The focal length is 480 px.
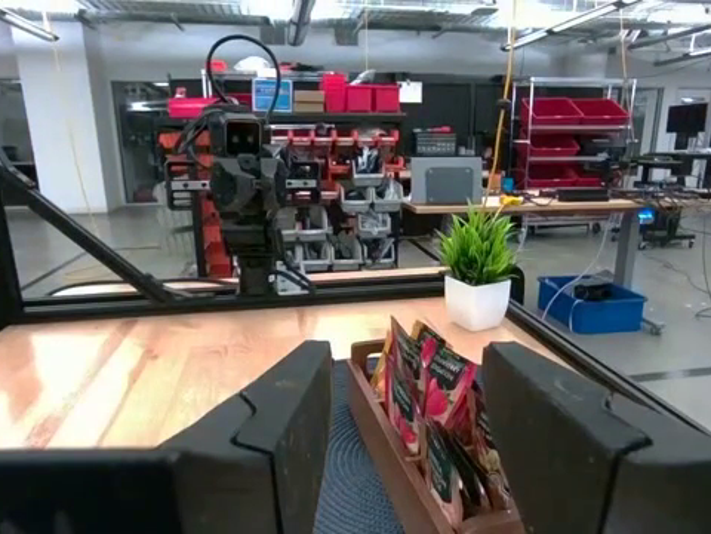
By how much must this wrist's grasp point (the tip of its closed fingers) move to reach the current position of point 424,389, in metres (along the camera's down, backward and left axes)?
(0.073, -0.254, -0.040)

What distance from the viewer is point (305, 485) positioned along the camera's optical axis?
0.256ft

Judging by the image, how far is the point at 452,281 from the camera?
654 millimetres

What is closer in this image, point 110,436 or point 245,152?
point 110,436

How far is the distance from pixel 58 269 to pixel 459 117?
144.26 inches

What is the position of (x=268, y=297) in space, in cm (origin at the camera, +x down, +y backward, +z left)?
(4.8, -75.4, 13.6)

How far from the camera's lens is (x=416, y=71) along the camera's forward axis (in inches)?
194.59

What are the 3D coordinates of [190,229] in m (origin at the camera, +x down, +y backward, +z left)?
(-0.207, -2.645, 0.907)

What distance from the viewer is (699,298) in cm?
308.9

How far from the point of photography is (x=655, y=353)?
2345 mm

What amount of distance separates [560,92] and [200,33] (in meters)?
3.711

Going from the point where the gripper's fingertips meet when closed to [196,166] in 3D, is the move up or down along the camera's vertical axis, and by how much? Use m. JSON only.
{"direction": "up", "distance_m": 0.140}

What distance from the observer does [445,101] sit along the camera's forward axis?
4642 millimetres

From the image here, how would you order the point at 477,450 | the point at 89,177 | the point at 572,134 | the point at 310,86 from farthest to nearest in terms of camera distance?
the point at 89,177, the point at 572,134, the point at 310,86, the point at 477,450

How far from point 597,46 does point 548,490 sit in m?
5.842

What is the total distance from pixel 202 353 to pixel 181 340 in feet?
0.180

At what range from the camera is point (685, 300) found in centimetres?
306.6

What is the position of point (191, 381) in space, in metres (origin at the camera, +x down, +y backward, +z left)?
(0.126, -0.527, 0.180)

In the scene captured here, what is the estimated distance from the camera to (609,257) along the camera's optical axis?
140.03 inches

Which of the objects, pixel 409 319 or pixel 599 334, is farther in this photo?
pixel 599 334

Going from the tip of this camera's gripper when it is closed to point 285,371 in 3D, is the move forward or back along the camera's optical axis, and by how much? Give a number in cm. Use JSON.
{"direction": "back", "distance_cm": 2.5}

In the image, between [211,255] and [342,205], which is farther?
[211,255]

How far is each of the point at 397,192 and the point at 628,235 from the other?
1.490 metres

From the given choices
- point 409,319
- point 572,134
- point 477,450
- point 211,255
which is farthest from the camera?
point 572,134

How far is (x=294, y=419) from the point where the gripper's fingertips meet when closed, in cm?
4.6

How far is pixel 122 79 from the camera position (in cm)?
492.0

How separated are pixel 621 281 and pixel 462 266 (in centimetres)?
265.5
